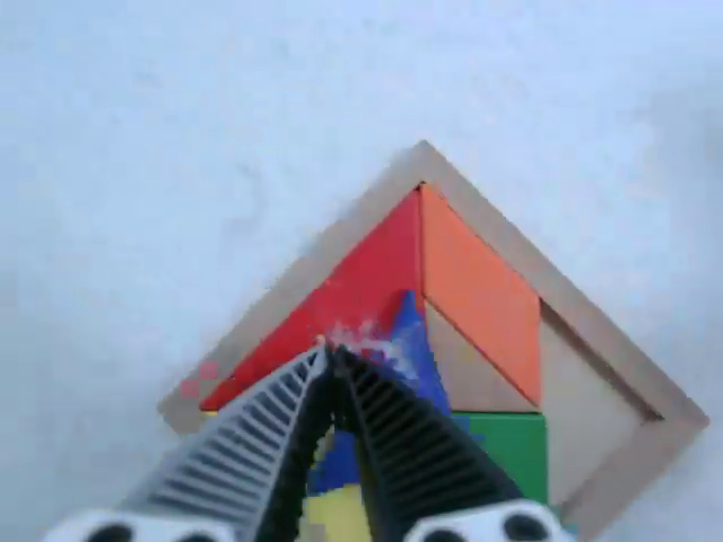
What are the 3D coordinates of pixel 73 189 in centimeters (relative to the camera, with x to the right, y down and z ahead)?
(-8.0, -2.2, 15.1)

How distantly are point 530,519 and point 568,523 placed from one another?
8.6cm

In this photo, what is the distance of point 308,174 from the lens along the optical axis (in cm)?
14.8

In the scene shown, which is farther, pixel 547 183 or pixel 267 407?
pixel 547 183

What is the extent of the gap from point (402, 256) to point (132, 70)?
0.307 ft

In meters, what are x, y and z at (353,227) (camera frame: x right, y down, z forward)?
(0.001, -0.011, 0.147)

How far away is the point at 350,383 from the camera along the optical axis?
115 mm

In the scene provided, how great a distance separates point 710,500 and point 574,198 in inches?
3.93

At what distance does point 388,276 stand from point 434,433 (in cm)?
5.5

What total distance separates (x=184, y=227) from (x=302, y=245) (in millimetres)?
35

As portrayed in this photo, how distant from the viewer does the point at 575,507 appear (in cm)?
14.9

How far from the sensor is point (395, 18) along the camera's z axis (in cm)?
14.3

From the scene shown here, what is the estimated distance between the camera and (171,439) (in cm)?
15.5

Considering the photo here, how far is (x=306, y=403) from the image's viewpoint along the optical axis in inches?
4.25

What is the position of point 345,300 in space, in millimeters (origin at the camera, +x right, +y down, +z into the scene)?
(-1, 10, 147)

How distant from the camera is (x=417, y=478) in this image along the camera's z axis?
0.090 m

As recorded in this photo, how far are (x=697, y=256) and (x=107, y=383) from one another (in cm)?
17.3

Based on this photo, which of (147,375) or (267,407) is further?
(147,375)

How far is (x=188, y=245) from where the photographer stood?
15.0 cm

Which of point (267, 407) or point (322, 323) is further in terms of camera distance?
point (322, 323)

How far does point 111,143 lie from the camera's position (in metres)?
0.149
